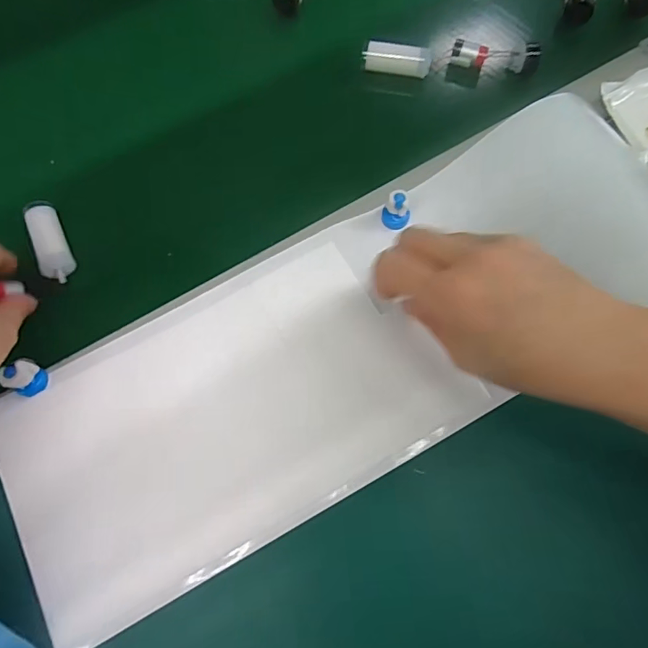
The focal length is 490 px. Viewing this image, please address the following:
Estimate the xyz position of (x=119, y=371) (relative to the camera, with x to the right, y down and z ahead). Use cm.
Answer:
(-12.7, 3.0, 30.0)

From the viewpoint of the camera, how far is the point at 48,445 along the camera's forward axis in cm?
28.5

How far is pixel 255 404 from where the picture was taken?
289 mm

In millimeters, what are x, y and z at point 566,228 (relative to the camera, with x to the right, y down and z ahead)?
(150, -59, 304)

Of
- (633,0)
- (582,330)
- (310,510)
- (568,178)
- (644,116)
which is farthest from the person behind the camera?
(633,0)

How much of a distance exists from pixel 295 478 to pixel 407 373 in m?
0.089

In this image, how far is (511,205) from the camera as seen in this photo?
321mm

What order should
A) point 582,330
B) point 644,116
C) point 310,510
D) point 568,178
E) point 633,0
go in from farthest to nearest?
1. point 633,0
2. point 644,116
3. point 568,178
4. point 310,510
5. point 582,330

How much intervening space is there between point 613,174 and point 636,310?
12.4 cm

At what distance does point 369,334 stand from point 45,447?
7.99 inches

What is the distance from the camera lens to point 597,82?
0.354 metres

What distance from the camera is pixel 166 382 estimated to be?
0.970ft

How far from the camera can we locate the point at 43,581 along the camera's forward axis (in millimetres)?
261

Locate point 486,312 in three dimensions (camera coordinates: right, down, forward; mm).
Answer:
(72, -5, 218)

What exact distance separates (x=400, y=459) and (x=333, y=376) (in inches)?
2.38

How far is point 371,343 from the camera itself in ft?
0.956

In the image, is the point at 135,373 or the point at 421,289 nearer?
the point at 421,289

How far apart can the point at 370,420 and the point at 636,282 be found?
0.171 meters

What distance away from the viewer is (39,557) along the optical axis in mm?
264

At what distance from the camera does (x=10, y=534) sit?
0.883ft

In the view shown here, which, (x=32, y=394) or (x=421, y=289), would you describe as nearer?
(x=421, y=289)

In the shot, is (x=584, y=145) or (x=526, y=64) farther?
(x=526, y=64)
